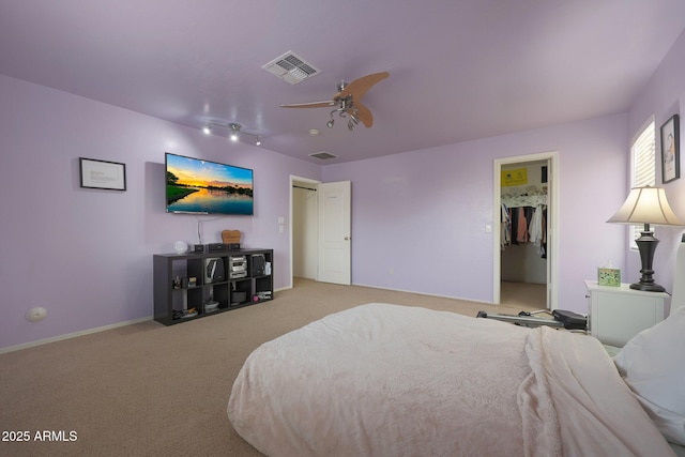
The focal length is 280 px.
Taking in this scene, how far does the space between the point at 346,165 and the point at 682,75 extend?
4387 millimetres

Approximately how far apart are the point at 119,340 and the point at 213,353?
3.61ft

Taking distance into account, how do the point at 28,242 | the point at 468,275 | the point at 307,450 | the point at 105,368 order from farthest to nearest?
1. the point at 468,275
2. the point at 28,242
3. the point at 105,368
4. the point at 307,450

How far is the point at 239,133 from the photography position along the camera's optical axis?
394cm

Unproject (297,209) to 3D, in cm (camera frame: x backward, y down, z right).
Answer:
(-669, -46, -109)

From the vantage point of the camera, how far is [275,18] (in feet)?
5.99

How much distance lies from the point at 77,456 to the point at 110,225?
2.45 metres

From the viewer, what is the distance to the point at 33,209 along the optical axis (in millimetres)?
2637

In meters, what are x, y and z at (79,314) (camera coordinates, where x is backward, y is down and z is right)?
(-2.89, 0.89, -2.74)

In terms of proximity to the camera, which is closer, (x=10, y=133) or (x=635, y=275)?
(x=10, y=133)

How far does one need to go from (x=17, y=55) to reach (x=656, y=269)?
5.56m

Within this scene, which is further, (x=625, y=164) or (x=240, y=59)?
(x=625, y=164)

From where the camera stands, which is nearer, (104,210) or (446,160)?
(104,210)

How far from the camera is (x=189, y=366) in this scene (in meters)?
2.24

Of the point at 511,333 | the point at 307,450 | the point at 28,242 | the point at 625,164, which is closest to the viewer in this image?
the point at 307,450

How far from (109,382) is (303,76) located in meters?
2.83

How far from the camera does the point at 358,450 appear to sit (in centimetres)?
99

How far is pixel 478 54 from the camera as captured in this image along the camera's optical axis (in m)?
2.17

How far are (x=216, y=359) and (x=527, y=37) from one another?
11.3 feet

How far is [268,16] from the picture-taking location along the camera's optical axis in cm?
181

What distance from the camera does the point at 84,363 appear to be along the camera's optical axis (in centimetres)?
228

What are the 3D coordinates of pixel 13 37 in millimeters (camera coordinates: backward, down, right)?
(-2002, -1372, -2370)

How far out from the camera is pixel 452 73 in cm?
243
